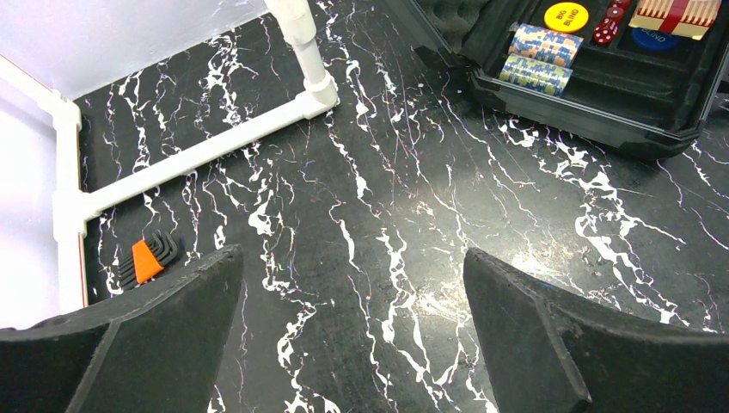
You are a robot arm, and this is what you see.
**Is it more than 80 centimetres from the camera to the blue disc at (654, 40)? Write 1 for yes and 0 for no.**
0

**how about the case at (602, 120), is it farther than 50 centimetres from the camera
Write 1 for yes and 0 for no.**
0

**What distance separates pixel (542, 163) from the camera in centimetres?**
39.5 centimetres

